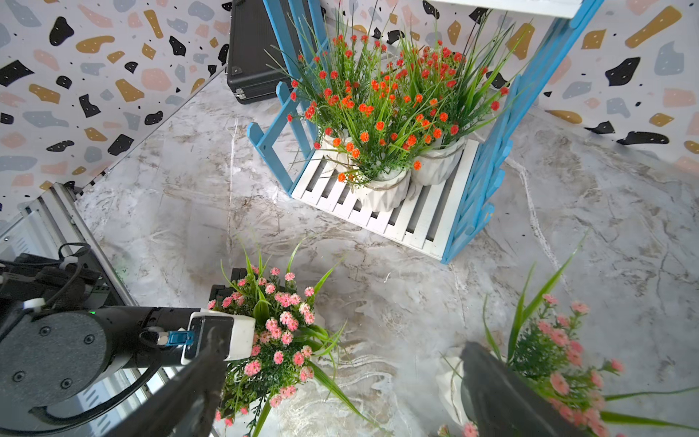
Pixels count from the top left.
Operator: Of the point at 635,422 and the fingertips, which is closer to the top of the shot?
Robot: The fingertips are nearer the top of the shot than the point at 635,422.
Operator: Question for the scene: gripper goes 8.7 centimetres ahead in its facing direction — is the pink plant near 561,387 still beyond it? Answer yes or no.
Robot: no
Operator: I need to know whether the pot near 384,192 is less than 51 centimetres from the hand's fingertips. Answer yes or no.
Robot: yes
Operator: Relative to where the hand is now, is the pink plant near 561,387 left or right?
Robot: Pretty sure it's right.
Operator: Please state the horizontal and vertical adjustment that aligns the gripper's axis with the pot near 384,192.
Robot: In the gripper's frame, pointing the fingers straight at the pot near 384,192 calls for a shift of 5.5 centimetres right and 3.9 centimetres down.
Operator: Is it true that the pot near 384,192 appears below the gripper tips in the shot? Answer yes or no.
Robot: No.
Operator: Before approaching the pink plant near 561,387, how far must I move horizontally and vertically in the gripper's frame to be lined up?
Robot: Move the gripper 15.0 centimetres right and 8.6 centimetres down.
